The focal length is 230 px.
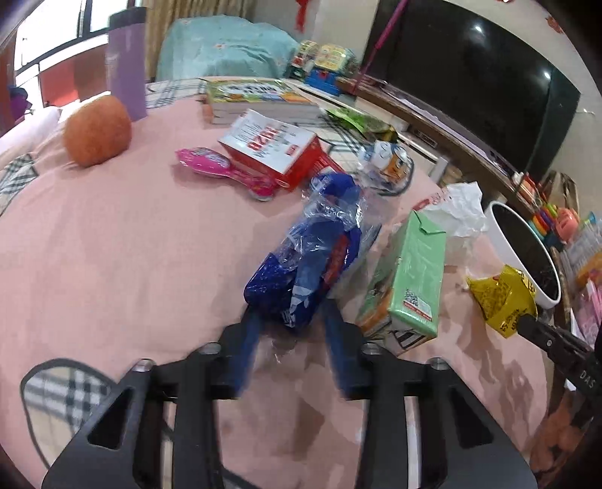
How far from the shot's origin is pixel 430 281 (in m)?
0.108

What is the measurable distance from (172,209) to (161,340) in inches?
4.03

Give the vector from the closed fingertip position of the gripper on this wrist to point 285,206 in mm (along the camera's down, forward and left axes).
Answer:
(-68, 57, 3)

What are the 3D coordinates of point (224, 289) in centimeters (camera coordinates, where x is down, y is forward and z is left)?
(2.5, 13.2, 3.9)

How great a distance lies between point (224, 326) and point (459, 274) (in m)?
0.207

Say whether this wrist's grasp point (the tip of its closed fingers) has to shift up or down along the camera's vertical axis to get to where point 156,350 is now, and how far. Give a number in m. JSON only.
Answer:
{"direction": "down", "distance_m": 0.020}

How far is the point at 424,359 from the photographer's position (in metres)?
0.121

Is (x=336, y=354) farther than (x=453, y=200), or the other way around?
(x=453, y=200)

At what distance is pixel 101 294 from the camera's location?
0.357 feet

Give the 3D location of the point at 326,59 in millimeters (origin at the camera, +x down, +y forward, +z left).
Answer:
(-1197, 1111, -233)

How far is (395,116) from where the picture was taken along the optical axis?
3.180 feet

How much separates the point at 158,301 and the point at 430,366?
0.140 metres

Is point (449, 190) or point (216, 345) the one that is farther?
point (449, 190)

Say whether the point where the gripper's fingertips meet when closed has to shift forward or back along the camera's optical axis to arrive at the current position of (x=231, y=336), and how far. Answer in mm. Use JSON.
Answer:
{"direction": "back", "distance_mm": 41}

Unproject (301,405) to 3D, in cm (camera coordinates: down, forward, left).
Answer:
(8.0, 9.8, -0.6)

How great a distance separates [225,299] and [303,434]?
0.087 metres

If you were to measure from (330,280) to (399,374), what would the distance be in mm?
57

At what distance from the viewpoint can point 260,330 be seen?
0.365 ft

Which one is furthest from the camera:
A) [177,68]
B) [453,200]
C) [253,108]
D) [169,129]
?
[177,68]

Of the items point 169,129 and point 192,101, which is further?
point 192,101

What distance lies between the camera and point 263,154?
0.582 feet

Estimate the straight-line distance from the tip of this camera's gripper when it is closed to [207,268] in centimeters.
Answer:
5.6

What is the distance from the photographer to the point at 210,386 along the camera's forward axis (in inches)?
2.51

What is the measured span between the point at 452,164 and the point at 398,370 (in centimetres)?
122.5

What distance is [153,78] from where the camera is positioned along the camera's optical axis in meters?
1.419

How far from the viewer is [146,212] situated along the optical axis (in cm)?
15.7

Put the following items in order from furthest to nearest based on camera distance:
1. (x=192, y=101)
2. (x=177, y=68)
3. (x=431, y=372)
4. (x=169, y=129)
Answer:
(x=177, y=68)
(x=192, y=101)
(x=169, y=129)
(x=431, y=372)
